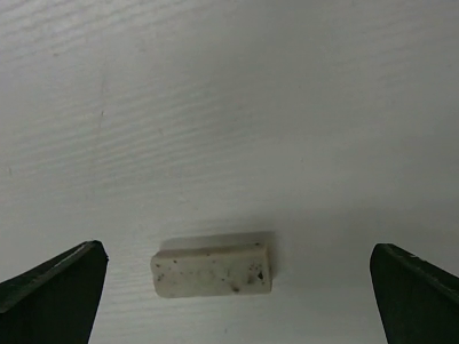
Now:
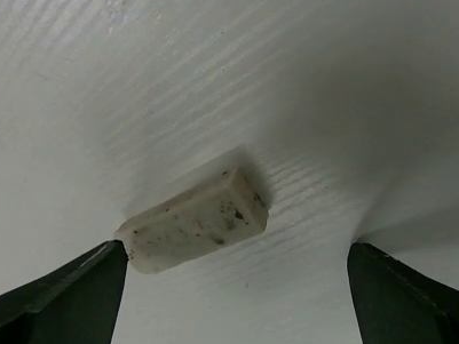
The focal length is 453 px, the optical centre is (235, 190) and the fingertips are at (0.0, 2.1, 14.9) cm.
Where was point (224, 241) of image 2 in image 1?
[239, 290]
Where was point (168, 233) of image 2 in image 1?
[200, 271]
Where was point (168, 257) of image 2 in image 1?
[189, 289]
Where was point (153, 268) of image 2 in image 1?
[170, 293]
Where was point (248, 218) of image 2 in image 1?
[266, 280]
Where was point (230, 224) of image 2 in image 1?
[250, 280]
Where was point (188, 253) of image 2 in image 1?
[206, 290]
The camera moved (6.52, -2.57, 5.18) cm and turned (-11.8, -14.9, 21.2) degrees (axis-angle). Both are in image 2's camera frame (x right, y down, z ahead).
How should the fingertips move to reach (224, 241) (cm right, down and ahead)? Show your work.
Match in image 1: (239, 290)
Lens distortion: small
With the camera's turn undone = (239, 290) rotated by (11.8, 14.9, -21.2) degrees = (376, 169)
Shift in x = 376 - 224 = 152 px
Pixels from centre = 376 - 235 = 141 px
Depth = (focal length · move right - pixels from centre · move ahead) / shift = (453 · 6.52 - 141 · 5.18) / 152 = (2953.56 - 730.38) / 152 = 2223.18 / 152 = 14.6 cm
Right of the camera = (x - centre x) · depth / focal length = (224 - 235) · 14.6 / 453 = -0.4 cm
Down from the camera = (y - centre y) · depth / focal length = (241 - 190) · 14.6 / 453 = 1.6 cm
From the fingertips = (right, down, depth) - fingertips = (-0.4, 1.6, 14.6) - (0.0, 2.1, 14.9) = (-0.4, -0.5, -0.3) cm
If I closed now, would that point be between the fingertips? yes
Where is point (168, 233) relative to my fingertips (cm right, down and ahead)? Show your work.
Match in image 1: (200, 271)
Lens distortion: small
With the camera's turn undone = (200, 271) rotated by (11.8, 14.9, -21.2) degrees = (331, 164)
Shift in x = 331 - 168 = 163 px
Pixels from centre = 331 - 235 = 96 px
Depth = (focal length · move right - pixels from centre · move ahead) / shift = (453 · 6.52 - 96 · 5.18) / 163 = (2953.56 - 497.28) / 163 = 2456.28 / 163 = 15.1 cm
Right of the camera = (x - centre x) · depth / focal length = (168 - 235) · 15.1 / 453 = -2.2 cm
Down from the camera = (y - centre y) · depth / focal length = (233 - 190) · 15.1 / 453 = 1.4 cm
From the fingertips = (right, down, depth) - fingertips = (-2.2, 1.4, 15.1) - (0.0, 2.1, 14.9) = (-2.2, -0.7, 0.2) cm
If I closed now, would that point be between the fingertips? maybe
